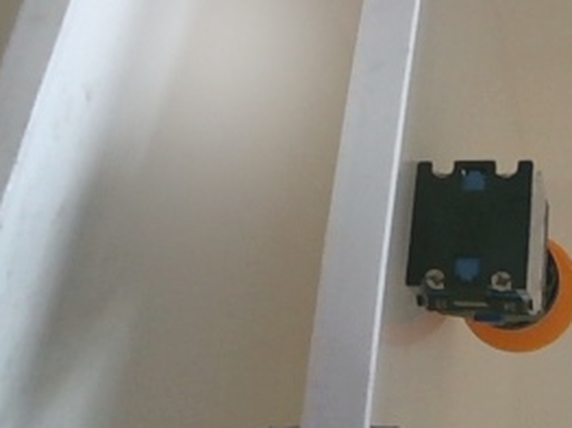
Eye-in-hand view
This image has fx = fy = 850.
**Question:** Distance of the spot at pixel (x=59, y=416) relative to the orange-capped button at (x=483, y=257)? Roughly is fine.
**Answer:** 96 millimeters.

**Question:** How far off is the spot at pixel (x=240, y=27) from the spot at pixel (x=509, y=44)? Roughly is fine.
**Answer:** 132 millimeters.

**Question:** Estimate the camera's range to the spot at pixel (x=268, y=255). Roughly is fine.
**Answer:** 258 millimeters.

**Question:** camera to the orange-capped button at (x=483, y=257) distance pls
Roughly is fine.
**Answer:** 188 millimeters.

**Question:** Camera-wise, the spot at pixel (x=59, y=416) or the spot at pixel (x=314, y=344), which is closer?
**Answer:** The spot at pixel (x=314, y=344).

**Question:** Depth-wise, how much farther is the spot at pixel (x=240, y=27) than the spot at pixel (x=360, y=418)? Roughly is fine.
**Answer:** 102 millimeters.

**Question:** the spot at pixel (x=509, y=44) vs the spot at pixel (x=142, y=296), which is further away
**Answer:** The spot at pixel (x=509, y=44).

